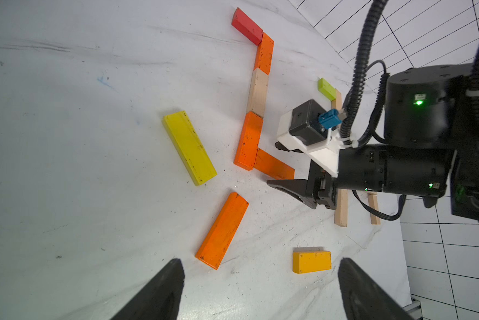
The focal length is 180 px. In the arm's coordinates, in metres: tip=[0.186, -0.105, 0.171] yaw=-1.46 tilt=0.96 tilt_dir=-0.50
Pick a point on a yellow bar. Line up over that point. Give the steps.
Yellow bar: at (189, 148)
Where the gripper would land: (171, 239)
Gap right in the image ≈ 0.005 m
Gap up in the image ≈ 0.099 m
Image right, in the arm's axes = (cos(yaw), sin(yaw)) = (cos(-1.46), sin(-1.46)) = (0.111, -0.994)
Image up, in the arm's axes = (-sin(yaw), cos(yaw)) = (0.994, 0.111)
Move = gap right × image right + gap up × image up = 0.005 × (0.111, -0.994) + 0.099 × (0.994, 0.111) = (0.099, 0.006) m
New position = tip + move = (0.186, -0.105) + (0.099, 0.006) = (0.285, -0.099) m
Distance to move = √(0.099² + 0.006²) = 0.099 m
Lined up already (within 0.02 m)? 0.099 ≥ 0.02, so no
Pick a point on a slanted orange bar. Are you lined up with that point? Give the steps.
Slanted orange bar: at (222, 230)
Where the gripper would land: (171, 239)
Gap right in the image ≈ 0.055 m
Gap up in the image ≈ 0.008 m
Image right, in the arm's axes = (cos(yaw), sin(yaw)) = (cos(-1.46), sin(-1.46)) = (0.111, -0.994)
Image up, in the arm's axes = (-sin(yaw), cos(yaw)) = (0.994, 0.111)
Move = gap right × image right + gap up × image up = 0.055 × (0.111, -0.994) + 0.008 × (0.994, 0.111) = (0.014, -0.054) m
New position = tip + move = (0.186, -0.105) + (0.014, -0.054) = (0.200, -0.159) m
Distance to move = √(0.014² + (-0.054)²) = 0.056 m
Lined up (within 0.02 m)? 0.056 ≥ 0.02, so no
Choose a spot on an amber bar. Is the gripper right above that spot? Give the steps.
Amber bar: at (311, 262)
Where the gripper would land: (171, 239)
Gap right in the image ≈ 0.232 m
Gap up in the image ≈ -0.050 m
Image right, in the arm's axes = (cos(yaw), sin(yaw)) = (cos(-1.46), sin(-1.46)) = (0.111, -0.994)
Image up, in the arm's axes = (-sin(yaw), cos(yaw)) = (0.994, 0.111)
Move = gap right × image right + gap up × image up = 0.232 × (0.111, -0.994) + (-0.050) × (0.994, 0.111) = (-0.024, -0.236) m
New position = tip + move = (0.186, -0.105) + (-0.024, -0.236) = (0.162, -0.341) m
Distance to move = √((-0.024)² + (-0.236)²) = 0.237 m
Lined up (within 0.02 m)? 0.237 ≥ 0.02, so no
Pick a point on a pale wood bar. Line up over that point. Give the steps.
Pale wood bar: at (258, 92)
Where the gripper would land: (171, 239)
Gap right in the image ≈ 0.115 m
Gap up in the image ≈ 0.219 m
Image right, in the arm's axes = (cos(yaw), sin(yaw)) = (cos(-1.46), sin(-1.46)) = (0.111, -0.994)
Image up, in the arm's axes = (-sin(yaw), cos(yaw)) = (0.994, 0.111)
Move = gap right × image right + gap up × image up = 0.115 × (0.111, -0.994) + 0.219 × (0.994, 0.111) = (0.230, -0.090) m
New position = tip + move = (0.186, -0.105) + (0.230, -0.090) = (0.416, -0.195) m
Distance to move = √(0.230² + (-0.090)²) = 0.247 m
Lined up already (within 0.02 m)? 0.247 ≥ 0.02, so no
